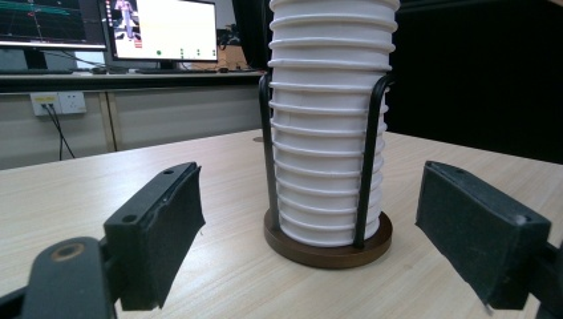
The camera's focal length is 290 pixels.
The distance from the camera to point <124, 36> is 154.4 cm.
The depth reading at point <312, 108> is 18.2 cm.
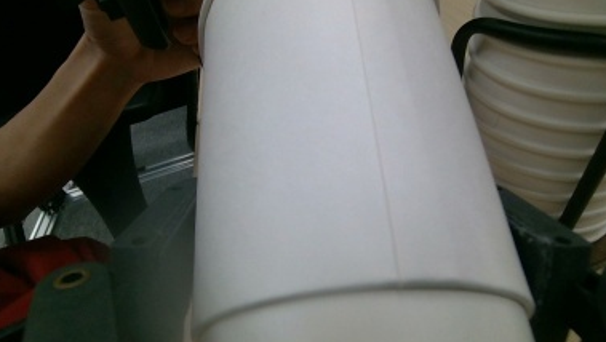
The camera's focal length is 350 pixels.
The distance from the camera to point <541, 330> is 6.6 cm.
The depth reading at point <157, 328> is 6.2 cm.
